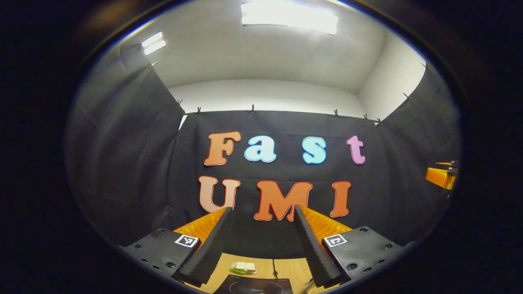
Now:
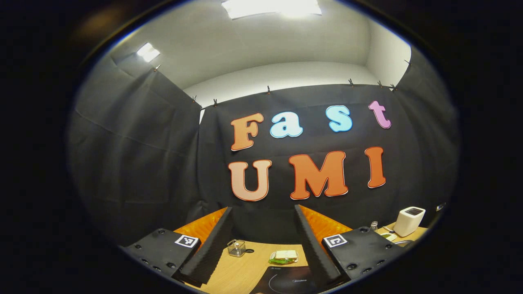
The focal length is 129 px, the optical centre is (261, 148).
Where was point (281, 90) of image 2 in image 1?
[265, 111]
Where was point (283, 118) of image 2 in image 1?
[260, 142]
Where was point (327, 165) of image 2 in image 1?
[292, 194]
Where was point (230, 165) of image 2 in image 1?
[201, 179]
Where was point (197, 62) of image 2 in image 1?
[195, 62]
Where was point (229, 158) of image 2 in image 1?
[201, 171]
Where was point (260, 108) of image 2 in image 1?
[239, 127]
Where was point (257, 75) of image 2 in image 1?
[247, 88]
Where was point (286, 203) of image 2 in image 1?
[249, 222]
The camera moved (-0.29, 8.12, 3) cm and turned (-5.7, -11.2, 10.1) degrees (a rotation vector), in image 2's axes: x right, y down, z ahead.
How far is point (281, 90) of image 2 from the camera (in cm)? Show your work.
Same point in image 1: (265, 111)
Lens distortion: too large to triangulate
Depth by eye ≈ 106.8 cm
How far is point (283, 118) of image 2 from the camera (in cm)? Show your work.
Same point in image 1: (260, 142)
Lens distortion: small
With the camera's turn undone = (260, 142) rotated by (5.7, 11.2, -10.1) degrees = (283, 127)
Disparity in y = 127 - 118 = 9 px, too small to triangulate
Depth by eye ≈ 90.7 cm
